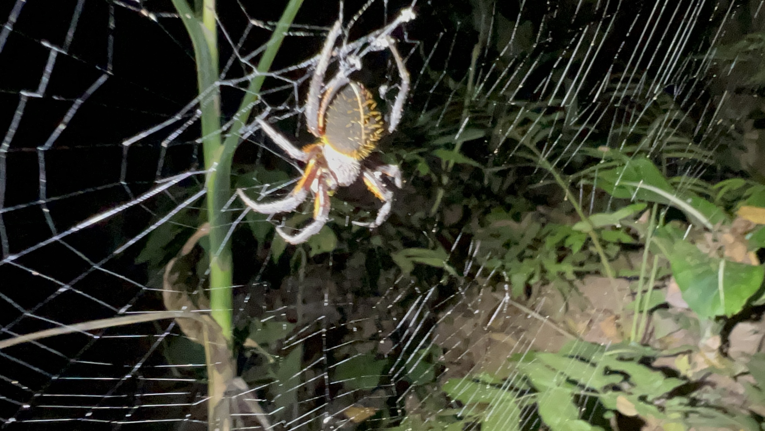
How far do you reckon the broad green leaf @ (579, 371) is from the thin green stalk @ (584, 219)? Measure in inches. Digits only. 6.2
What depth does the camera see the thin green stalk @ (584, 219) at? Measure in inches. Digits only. 18.0
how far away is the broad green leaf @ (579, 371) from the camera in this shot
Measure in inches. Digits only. 14.8
